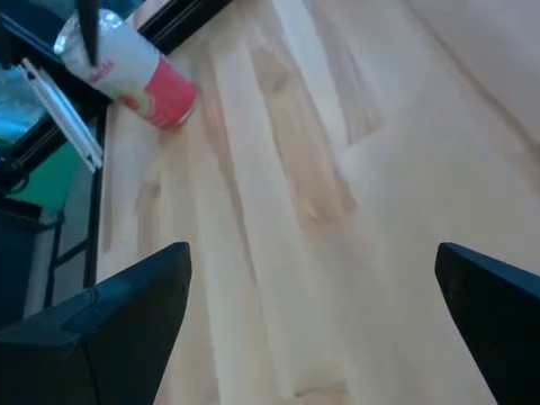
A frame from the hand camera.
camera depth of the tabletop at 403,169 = 9 inches.
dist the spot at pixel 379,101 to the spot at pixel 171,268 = 9 inches.
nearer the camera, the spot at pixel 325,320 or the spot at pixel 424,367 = The spot at pixel 424,367.
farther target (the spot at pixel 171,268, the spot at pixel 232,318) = The spot at pixel 232,318.
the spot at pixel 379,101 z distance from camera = 10 inches.
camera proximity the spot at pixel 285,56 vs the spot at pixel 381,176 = The spot at pixel 381,176.
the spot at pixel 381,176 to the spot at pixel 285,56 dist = 7 inches.
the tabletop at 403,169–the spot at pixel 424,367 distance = 5 inches.
